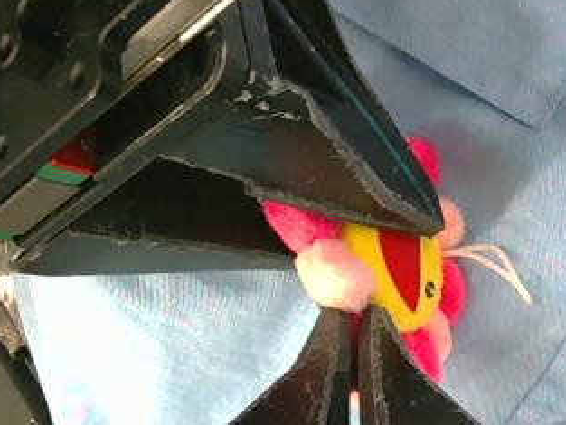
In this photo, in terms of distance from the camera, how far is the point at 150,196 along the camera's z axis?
0.14 meters

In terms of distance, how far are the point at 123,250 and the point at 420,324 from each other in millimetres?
65

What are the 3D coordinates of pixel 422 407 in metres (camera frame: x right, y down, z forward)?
(0.018, 0.025, 0.090)

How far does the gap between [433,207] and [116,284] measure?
10.7cm

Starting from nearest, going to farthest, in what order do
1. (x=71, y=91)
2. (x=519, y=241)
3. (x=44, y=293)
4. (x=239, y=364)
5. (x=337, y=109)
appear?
(x=71, y=91) < (x=337, y=109) < (x=519, y=241) < (x=239, y=364) < (x=44, y=293)

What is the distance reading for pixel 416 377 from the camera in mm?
103

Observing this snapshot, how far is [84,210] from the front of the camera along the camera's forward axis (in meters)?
0.12

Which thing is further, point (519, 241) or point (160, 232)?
point (519, 241)

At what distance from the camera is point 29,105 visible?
10.3 centimetres

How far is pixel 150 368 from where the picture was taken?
0.700 ft

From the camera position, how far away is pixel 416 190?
15.3 cm

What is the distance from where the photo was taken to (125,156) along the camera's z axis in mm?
106

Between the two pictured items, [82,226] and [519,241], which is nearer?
[82,226]

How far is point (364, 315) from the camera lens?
139 mm

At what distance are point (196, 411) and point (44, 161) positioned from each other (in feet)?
0.39

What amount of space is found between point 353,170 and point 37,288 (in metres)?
0.15

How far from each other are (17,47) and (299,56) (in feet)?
0.17

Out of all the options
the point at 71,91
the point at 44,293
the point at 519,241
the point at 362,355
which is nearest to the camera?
the point at 71,91

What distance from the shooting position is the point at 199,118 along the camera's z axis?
100 millimetres

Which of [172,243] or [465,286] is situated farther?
[465,286]

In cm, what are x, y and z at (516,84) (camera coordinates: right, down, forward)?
(5.8, -3.2, 17.0)

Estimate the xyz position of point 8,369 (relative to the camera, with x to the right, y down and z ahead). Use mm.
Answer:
(-93, 54, 253)

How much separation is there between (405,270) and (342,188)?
3.4 cm
